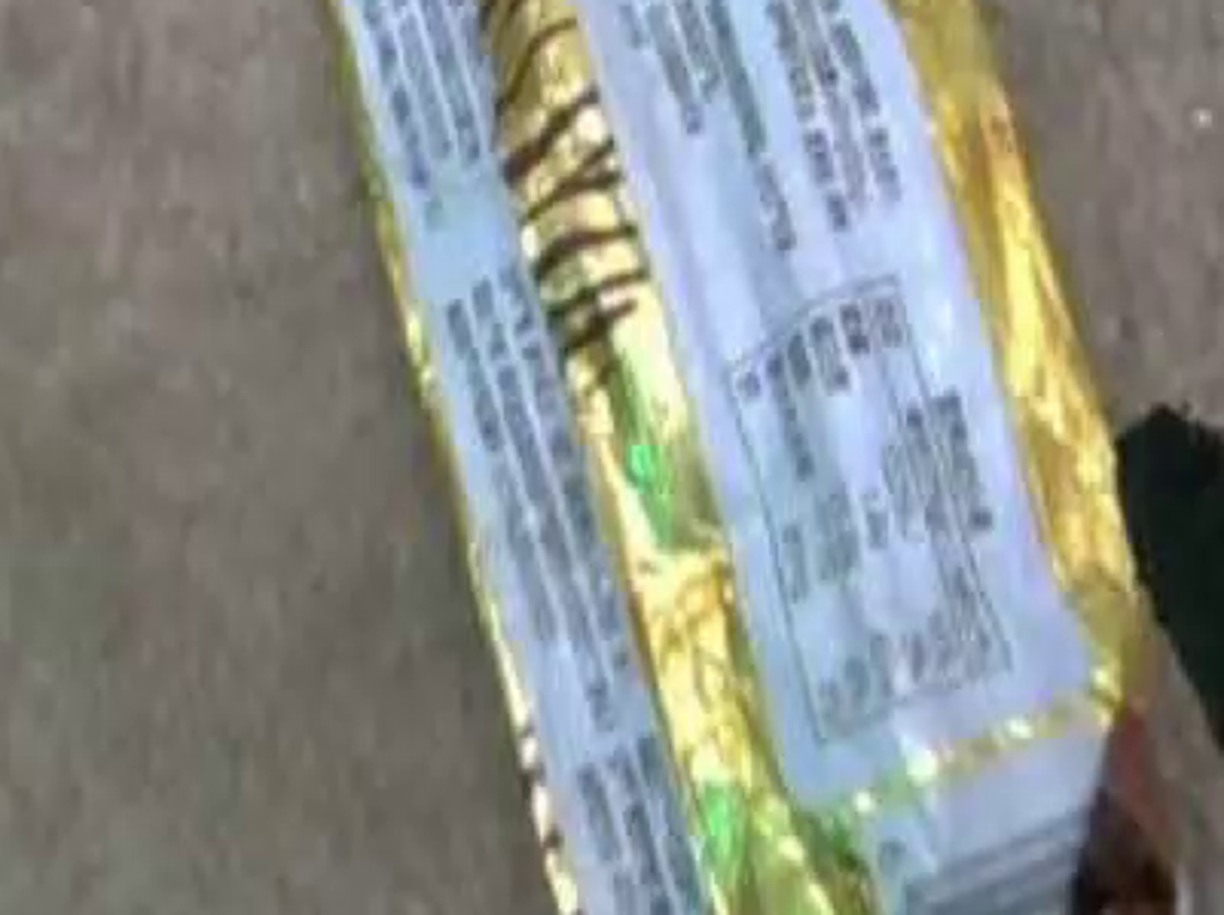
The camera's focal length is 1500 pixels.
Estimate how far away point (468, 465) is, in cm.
17.4
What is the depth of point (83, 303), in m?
0.19
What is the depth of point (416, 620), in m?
0.18
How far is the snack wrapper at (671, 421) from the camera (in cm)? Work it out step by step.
True span ≈ 7.0 cm
Endpoints: (454, 480), (1070, 314)
Apparent span = √((1070 - 454)² + (480 - 314)²) = 638 px
Depth = focal length × true span / apparent span = 1500 × 7.0 / 638 = 16.5 cm
